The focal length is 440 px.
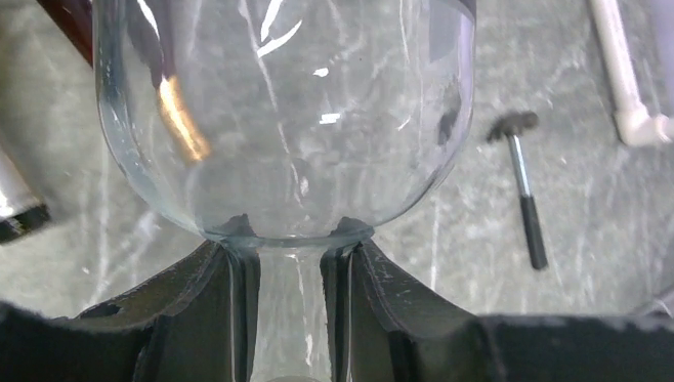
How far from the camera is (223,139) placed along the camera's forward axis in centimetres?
9.0

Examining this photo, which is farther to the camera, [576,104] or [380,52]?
[576,104]

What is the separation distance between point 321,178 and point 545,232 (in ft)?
1.54

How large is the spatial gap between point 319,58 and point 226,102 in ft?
0.07

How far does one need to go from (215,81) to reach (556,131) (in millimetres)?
514

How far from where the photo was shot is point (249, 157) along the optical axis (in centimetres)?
9.1

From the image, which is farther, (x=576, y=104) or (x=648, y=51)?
(x=648, y=51)

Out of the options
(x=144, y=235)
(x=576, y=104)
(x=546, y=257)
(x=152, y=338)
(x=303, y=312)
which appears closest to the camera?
(x=152, y=338)

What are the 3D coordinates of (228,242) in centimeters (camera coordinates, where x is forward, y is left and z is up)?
(10.5, 2.6, -1.2)

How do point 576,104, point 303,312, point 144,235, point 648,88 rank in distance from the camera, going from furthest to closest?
point 648,88 → point 576,104 → point 144,235 → point 303,312

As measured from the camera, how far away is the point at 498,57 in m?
0.48

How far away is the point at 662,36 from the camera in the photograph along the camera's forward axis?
0.67 meters

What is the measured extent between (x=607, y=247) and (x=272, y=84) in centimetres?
58.7

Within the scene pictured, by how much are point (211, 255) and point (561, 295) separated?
1.641 ft

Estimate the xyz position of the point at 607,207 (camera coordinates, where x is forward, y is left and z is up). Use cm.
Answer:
(55.7, -33.2, -2.0)

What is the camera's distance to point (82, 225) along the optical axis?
0.919ft

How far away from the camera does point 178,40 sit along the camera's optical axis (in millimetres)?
85

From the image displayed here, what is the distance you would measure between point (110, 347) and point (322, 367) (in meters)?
0.08

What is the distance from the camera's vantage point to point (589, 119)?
21.60 inches

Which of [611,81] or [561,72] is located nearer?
[561,72]

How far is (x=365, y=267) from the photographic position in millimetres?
101

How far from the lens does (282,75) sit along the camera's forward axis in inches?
3.42

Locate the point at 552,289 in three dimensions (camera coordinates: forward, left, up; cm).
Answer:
(50.1, -23.7, -10.8)
